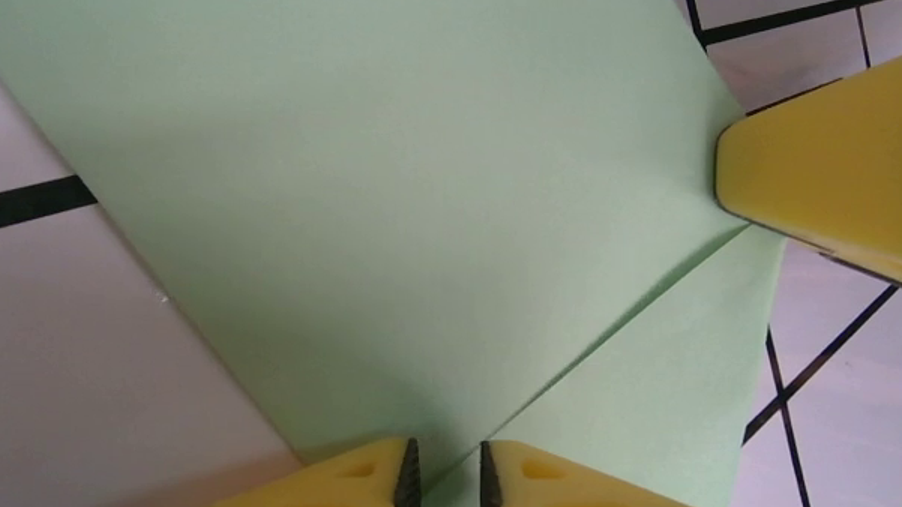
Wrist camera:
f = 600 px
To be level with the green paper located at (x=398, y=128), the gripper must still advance 29 mm.
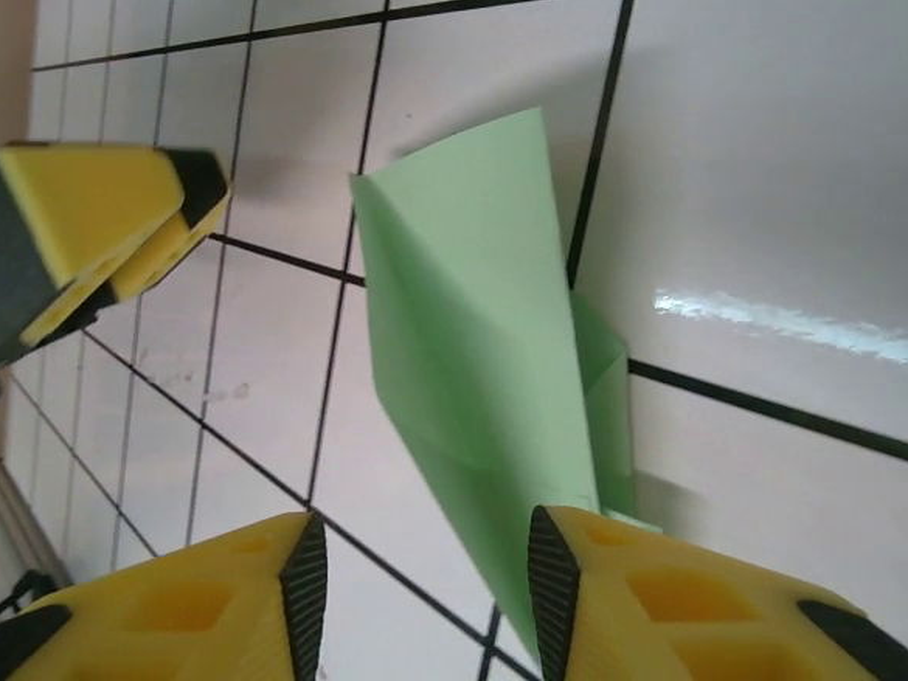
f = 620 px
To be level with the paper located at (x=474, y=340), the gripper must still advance 95 mm.
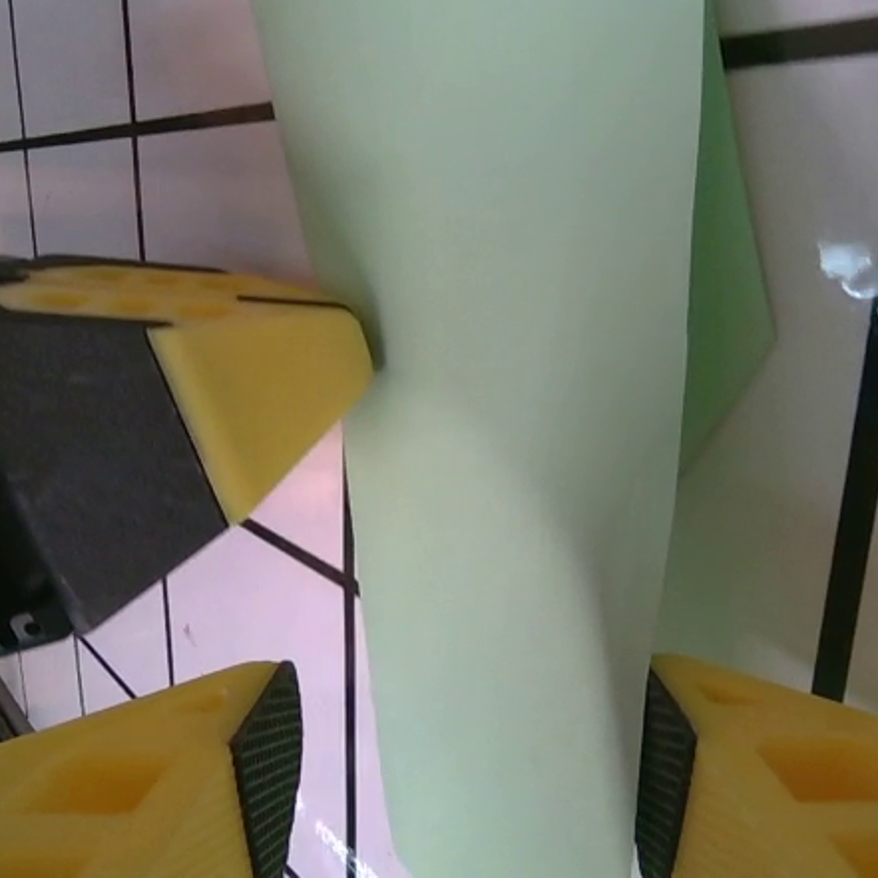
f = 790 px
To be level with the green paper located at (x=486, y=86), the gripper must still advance 63 mm.
